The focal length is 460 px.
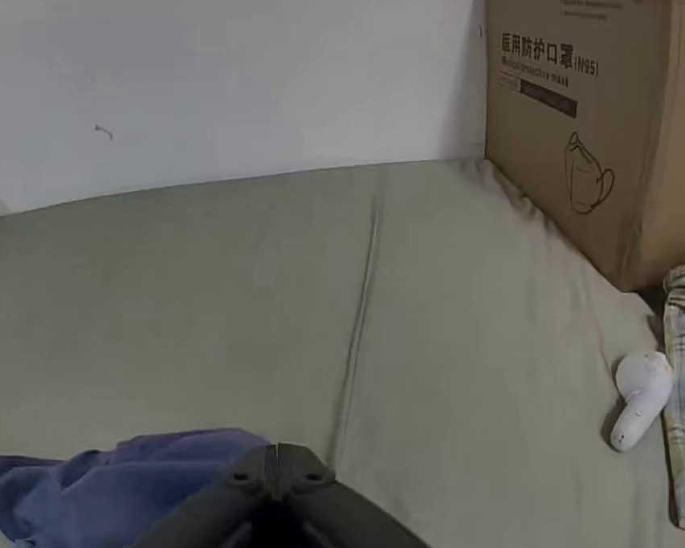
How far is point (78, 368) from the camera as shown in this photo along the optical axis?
0.492 metres

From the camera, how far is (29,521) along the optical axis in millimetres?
289

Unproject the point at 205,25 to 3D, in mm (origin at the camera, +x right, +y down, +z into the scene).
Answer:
(-287, -547, 868)

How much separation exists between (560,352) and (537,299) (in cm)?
10.4

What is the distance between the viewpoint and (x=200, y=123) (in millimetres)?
979

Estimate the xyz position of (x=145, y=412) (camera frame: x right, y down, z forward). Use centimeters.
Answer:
(-20.4, 14.8, 43.7)

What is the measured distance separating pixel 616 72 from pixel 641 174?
0.476 ft

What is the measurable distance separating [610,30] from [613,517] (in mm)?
591

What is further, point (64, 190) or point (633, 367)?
point (64, 190)

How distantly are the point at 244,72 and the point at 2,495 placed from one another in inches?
36.12

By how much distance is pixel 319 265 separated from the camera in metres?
0.678

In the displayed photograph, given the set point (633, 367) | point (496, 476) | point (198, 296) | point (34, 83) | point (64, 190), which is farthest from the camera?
point (64, 190)

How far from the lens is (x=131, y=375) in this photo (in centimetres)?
48.5

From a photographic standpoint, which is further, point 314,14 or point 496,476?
point 314,14

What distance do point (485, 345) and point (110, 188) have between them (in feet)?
3.126

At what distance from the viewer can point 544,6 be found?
669 mm

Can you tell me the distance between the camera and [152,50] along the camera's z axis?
34.55 inches

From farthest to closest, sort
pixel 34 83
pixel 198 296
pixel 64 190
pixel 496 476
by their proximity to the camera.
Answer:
pixel 64 190 → pixel 34 83 → pixel 198 296 → pixel 496 476

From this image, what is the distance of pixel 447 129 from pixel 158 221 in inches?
27.55

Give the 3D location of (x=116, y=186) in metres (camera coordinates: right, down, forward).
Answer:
(-0.560, -0.220, 1.029)

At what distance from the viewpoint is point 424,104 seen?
40.09 inches

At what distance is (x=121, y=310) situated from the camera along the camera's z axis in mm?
598

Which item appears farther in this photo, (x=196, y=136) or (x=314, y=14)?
(x=196, y=136)
